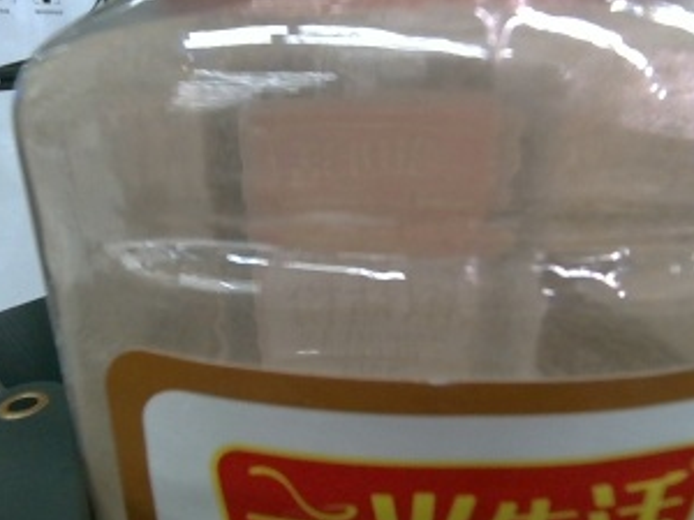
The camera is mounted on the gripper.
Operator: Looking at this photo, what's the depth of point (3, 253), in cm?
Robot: 166.5
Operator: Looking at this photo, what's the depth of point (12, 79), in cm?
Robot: 96.1
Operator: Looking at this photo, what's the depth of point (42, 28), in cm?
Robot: 161.8
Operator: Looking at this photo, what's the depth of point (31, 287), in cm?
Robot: 175.5
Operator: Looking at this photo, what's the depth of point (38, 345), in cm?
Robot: 36.5
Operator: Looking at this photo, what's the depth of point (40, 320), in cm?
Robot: 39.1
